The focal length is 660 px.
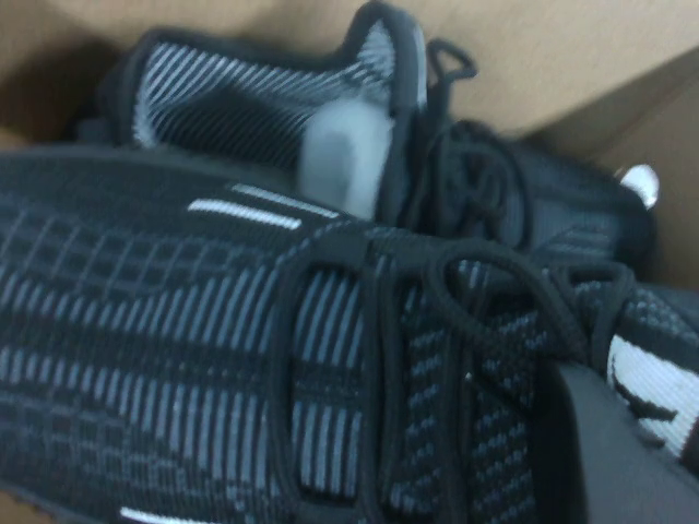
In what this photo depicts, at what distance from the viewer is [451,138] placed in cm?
24.2

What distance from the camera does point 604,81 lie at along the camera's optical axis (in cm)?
29.2

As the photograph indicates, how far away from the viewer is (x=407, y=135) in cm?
22.9

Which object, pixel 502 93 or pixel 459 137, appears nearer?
pixel 459 137

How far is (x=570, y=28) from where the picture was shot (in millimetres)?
258

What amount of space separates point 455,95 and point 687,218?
117 mm

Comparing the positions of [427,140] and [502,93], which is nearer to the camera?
[427,140]

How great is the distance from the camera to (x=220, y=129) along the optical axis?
0.24 meters

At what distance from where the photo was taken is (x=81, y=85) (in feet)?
0.82

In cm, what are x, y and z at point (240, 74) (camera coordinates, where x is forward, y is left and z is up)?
(23.6, 3.7, 7.0)

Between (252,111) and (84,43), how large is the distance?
0.06 m

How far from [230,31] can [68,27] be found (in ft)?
0.18

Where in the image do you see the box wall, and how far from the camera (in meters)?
[524, 55], 0.269 meters

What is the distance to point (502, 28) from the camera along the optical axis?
254mm

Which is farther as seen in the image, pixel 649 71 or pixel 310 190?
pixel 649 71

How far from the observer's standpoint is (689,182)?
0.29m

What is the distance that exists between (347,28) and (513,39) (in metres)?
0.07

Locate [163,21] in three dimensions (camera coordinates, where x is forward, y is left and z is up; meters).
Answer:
(0.229, 0.062, 0.086)
